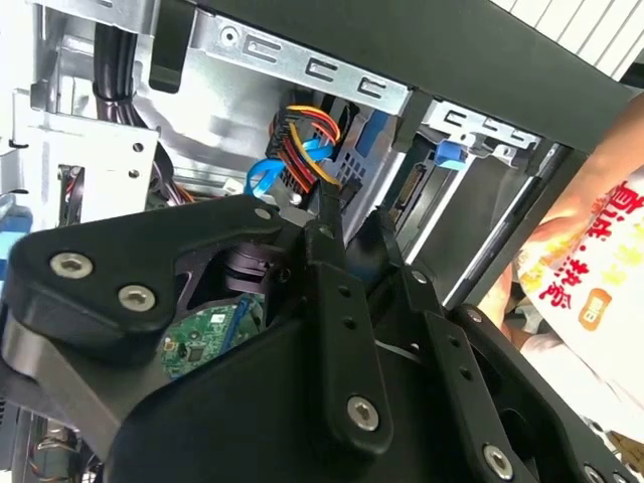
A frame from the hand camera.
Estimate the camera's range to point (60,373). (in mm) Somewhere near 62 millimetres.
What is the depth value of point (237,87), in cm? Depth: 29.3 centimetres.
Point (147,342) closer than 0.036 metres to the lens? no
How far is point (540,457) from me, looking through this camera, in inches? 3.3 inches.
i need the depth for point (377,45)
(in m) Its depth is about 0.136 metres.
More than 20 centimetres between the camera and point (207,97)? yes
